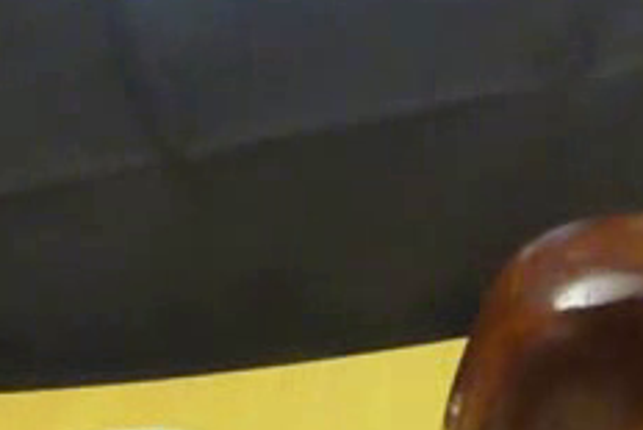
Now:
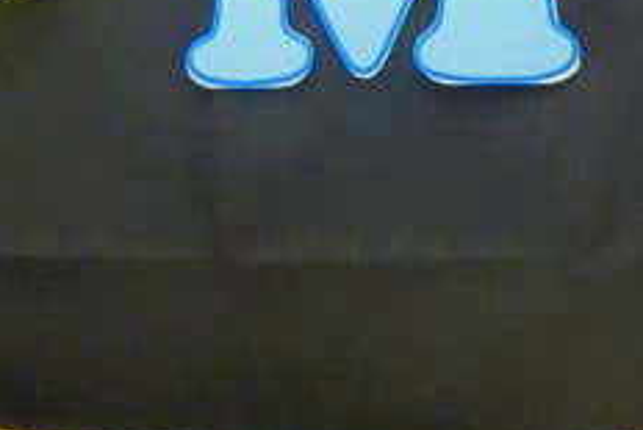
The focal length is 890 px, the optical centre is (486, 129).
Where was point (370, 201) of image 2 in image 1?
[315, 62]
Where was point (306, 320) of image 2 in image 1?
[276, 211]
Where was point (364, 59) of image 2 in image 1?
out of view
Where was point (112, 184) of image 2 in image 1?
[37, 100]
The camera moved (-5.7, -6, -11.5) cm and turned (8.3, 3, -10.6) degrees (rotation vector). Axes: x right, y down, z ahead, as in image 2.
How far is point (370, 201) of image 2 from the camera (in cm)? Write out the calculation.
In image 1: (315, 62)
Lens distortion: too large to triangulate
Estimated depth ≈ 77.1 cm
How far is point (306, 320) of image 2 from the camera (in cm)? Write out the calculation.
In image 1: (276, 211)
Lens distortion: too large to triangulate
Estimated depth ≈ 77.3 cm
